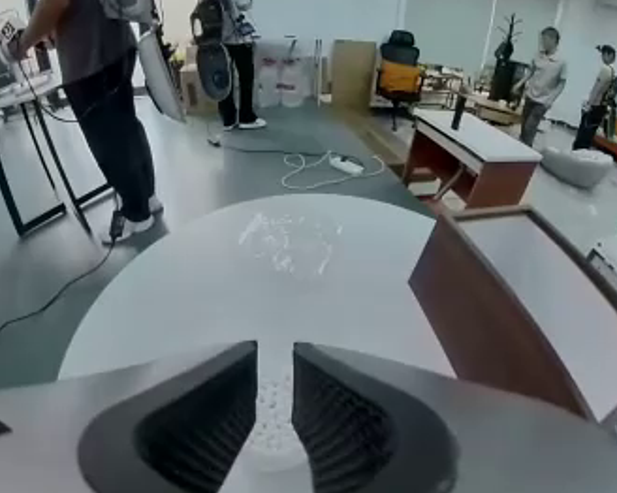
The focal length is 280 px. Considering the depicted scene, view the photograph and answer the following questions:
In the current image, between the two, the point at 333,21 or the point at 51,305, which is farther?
the point at 333,21

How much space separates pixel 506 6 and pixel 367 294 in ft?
18.702

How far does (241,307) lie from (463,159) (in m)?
1.340

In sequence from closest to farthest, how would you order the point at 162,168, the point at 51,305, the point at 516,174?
1. the point at 51,305
2. the point at 516,174
3. the point at 162,168

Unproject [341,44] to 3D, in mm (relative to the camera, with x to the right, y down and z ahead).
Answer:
(483, -2614, 3149)

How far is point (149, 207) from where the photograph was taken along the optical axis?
1.382 metres

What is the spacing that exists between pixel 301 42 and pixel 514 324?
357.1cm

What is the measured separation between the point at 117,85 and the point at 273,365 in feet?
3.949

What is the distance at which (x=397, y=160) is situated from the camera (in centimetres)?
237.6

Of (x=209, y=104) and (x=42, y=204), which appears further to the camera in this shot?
(x=209, y=104)

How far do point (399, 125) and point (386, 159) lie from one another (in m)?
1.721

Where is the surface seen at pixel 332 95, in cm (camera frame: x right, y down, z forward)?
(35.9, -209.0, 360.0)

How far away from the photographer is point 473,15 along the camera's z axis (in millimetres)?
3237

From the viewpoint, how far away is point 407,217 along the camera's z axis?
1.325ft

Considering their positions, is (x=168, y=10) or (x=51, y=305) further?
(x=168, y=10)

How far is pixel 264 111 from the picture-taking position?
2908mm

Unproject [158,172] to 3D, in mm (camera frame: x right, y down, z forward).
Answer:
(-1079, -521, 1829)

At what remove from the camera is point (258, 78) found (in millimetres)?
2840

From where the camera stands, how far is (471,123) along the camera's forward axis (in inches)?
54.96

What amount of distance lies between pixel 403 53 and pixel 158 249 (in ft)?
13.553

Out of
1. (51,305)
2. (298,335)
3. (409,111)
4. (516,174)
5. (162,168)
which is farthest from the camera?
(409,111)

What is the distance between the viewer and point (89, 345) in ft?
0.720

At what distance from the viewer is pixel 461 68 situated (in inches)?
150.92
